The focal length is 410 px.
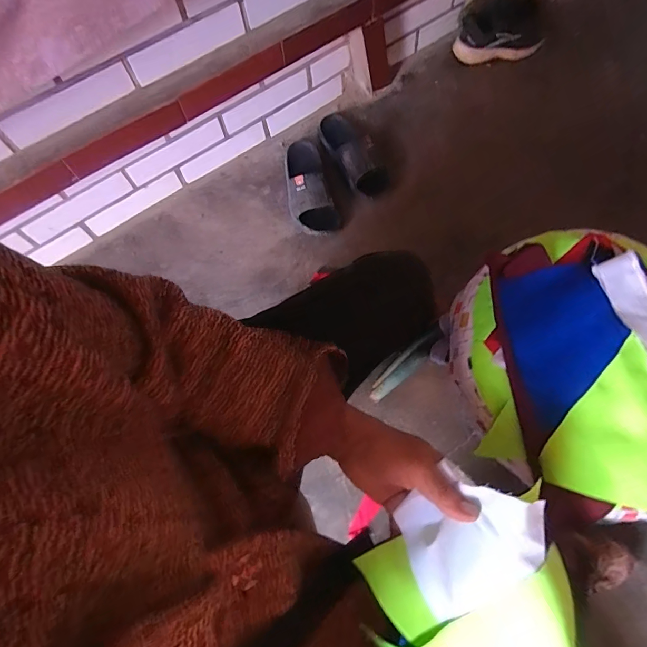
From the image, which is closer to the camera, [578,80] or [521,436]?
[521,436]

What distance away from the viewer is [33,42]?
0.553 m

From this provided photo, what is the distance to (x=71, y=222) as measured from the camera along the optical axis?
89.8 cm

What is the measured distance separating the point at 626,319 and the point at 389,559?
31.7 cm

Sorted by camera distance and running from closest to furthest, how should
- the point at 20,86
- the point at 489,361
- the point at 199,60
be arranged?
the point at 489,361
the point at 20,86
the point at 199,60

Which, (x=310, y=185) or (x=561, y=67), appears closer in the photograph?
(x=310, y=185)

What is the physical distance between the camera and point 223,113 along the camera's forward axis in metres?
0.904

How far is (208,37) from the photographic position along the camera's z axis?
0.780 meters

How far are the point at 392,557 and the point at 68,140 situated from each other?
2.673 feet

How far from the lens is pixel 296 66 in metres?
0.913

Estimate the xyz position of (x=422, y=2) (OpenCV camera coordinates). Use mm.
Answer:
(245, -795, 1013)

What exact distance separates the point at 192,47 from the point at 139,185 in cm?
30.9

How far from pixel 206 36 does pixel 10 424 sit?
0.835 metres

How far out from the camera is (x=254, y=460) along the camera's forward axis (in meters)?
0.381

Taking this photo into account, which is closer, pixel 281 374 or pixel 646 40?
pixel 281 374

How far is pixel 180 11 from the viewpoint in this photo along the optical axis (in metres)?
0.663

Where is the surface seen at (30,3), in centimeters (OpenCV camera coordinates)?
(-38.0, -41.5, 53.0)

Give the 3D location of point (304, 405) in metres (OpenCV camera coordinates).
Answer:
(-0.016, 0.070, 0.346)

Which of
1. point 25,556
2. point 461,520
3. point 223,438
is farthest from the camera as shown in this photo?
point 223,438

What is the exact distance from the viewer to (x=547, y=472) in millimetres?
366

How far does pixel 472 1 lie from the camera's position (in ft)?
3.485

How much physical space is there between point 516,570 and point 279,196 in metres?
0.901

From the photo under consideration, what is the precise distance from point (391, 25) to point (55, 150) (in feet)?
2.714
